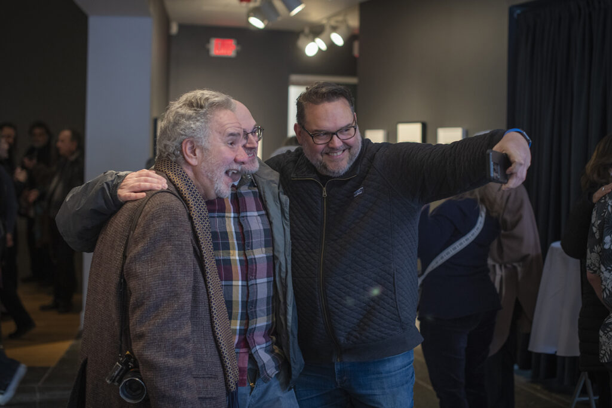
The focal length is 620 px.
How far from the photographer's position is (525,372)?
444 cm

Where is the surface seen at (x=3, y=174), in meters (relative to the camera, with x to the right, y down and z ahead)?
(-2.13, -0.21, 4.35)

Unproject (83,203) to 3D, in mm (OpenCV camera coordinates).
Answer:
(-575, -2, 1597)

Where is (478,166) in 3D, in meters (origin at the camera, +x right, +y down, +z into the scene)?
(0.44, -0.10, 1.60)

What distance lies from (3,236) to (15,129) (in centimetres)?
268

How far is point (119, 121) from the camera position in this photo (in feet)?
16.3

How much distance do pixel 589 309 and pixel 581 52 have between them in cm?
210

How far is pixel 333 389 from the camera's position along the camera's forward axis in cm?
194

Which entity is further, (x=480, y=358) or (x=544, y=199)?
(x=544, y=199)

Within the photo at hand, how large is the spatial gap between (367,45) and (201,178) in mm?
5289

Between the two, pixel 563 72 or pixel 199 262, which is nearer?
pixel 199 262

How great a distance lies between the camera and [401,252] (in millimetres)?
1891

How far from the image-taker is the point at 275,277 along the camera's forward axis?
1810 millimetres

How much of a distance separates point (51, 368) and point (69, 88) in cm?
490

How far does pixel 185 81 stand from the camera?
8438mm

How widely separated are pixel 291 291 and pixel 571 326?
2.23 metres

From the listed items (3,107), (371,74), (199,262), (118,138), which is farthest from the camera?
(3,107)

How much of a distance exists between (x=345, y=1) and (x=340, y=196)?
17.0 ft

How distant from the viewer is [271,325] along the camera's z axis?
5.91ft

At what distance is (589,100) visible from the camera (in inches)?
156

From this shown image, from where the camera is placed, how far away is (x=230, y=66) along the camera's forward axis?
850cm

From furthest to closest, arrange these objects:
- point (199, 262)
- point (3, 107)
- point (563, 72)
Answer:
point (3, 107), point (563, 72), point (199, 262)

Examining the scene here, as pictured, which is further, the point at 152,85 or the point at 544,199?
the point at 152,85
